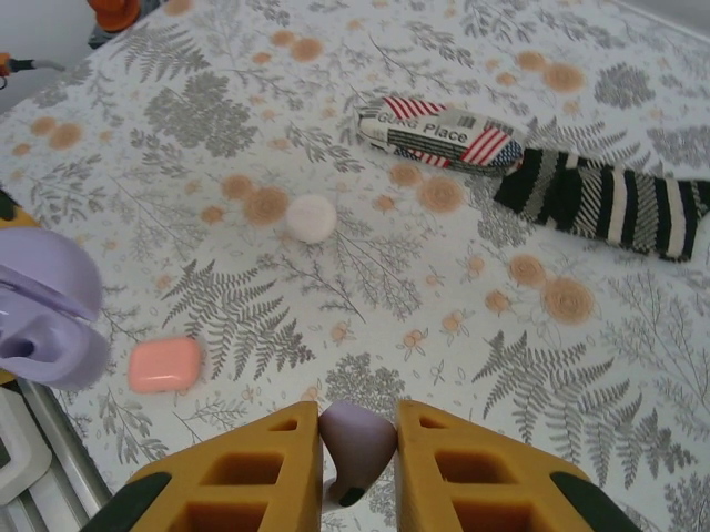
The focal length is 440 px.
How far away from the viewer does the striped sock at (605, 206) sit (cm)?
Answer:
about 37.7 centimeters
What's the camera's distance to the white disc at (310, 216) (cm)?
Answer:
about 40.5 centimeters
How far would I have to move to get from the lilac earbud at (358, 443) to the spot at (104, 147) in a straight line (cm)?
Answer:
about 53.8 centimeters
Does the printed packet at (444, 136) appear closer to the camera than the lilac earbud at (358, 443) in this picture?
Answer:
nope
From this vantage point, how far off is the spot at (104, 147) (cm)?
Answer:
about 50.2 centimeters
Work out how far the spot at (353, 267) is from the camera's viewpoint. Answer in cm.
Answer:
about 40.0 centimeters
